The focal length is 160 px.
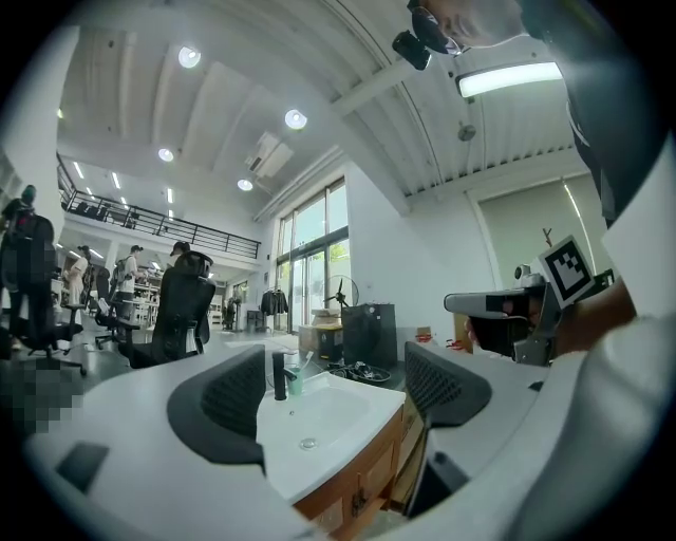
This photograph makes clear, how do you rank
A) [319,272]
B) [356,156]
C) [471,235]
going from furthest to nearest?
[319,272], [471,235], [356,156]

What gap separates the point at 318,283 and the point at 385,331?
9.156ft

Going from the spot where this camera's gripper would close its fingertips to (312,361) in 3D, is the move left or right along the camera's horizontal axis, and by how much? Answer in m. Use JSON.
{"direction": "left", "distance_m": 0.429}

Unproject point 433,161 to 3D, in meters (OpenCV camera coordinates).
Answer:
(1.344, -1.511, 1.815)

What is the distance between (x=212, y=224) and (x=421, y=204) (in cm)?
662.3

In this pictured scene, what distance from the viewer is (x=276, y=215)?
595.1 cm

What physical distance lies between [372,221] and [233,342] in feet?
13.76

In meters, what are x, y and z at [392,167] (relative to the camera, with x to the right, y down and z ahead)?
(0.782, -1.456, 2.027)

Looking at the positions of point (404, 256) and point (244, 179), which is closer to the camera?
point (404, 256)

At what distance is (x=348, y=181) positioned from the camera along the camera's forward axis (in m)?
3.88

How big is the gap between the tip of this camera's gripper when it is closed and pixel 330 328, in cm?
267.0

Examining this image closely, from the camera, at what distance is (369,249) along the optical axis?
125.29 inches

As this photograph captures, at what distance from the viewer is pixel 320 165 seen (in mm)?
4181

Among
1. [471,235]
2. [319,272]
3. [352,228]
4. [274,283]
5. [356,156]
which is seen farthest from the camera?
[274,283]

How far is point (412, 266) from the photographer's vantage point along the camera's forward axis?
8.446 feet

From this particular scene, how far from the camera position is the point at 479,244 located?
6.314 feet

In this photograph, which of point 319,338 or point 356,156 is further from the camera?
point 319,338

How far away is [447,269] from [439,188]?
138.6 cm

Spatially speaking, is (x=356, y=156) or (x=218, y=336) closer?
(x=356, y=156)

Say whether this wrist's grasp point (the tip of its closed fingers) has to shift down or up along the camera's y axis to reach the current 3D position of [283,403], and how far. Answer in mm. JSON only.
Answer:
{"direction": "down", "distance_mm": 440}

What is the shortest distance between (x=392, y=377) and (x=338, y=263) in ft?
9.56

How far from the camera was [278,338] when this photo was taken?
4.09 meters

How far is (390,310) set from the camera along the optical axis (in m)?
2.17

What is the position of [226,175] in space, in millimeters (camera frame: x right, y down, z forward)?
(-4057, -3365, 4665)

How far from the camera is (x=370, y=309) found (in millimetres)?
2033

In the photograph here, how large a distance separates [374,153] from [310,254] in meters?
3.54

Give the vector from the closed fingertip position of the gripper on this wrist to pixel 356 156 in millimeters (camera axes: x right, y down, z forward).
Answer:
(202, -1332, 1508)
